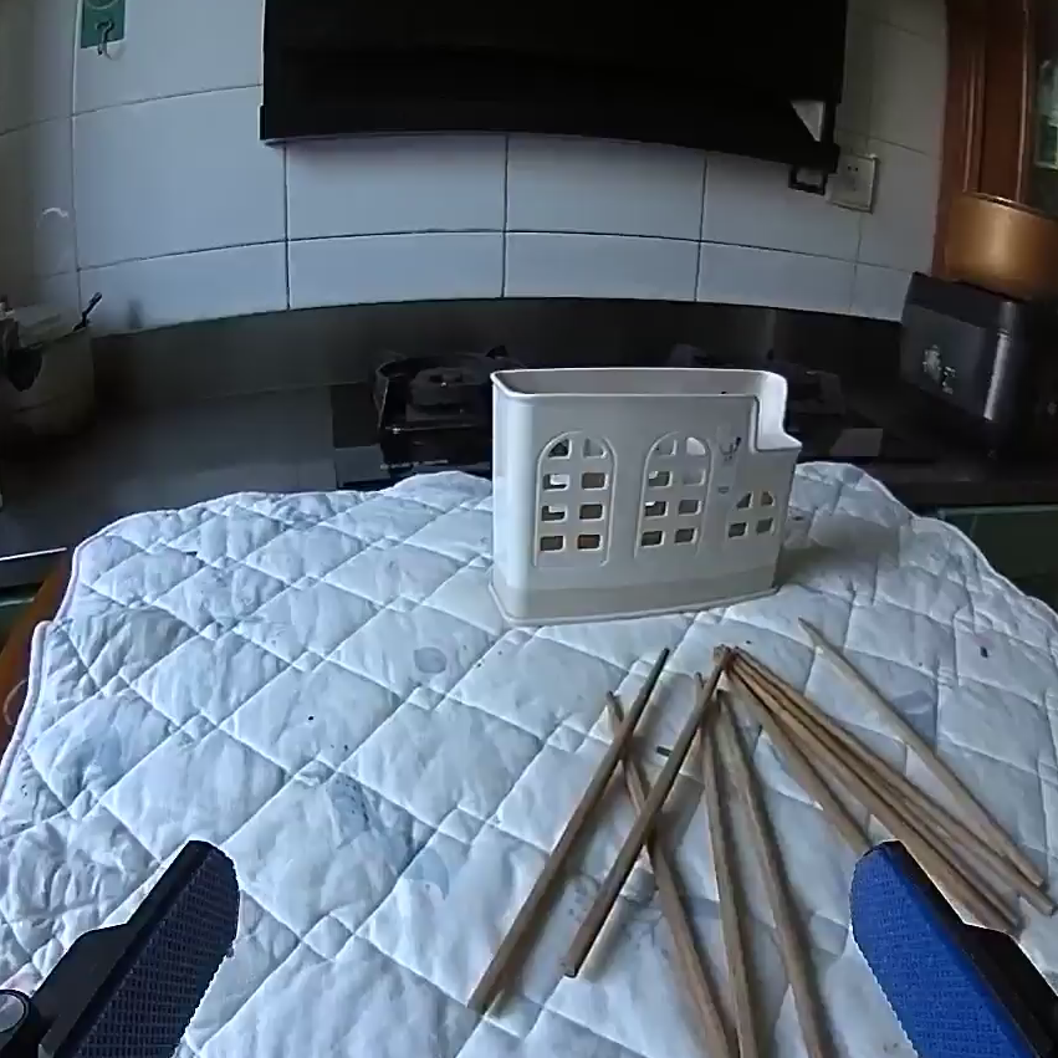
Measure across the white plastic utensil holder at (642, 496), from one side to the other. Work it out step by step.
True size ≈ 15.6 cm
Edges: (645, 369), (645, 613)
Apparent size = 613 - 369 = 244 px
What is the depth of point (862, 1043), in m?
0.23
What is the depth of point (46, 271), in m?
0.88
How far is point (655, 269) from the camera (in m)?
1.14
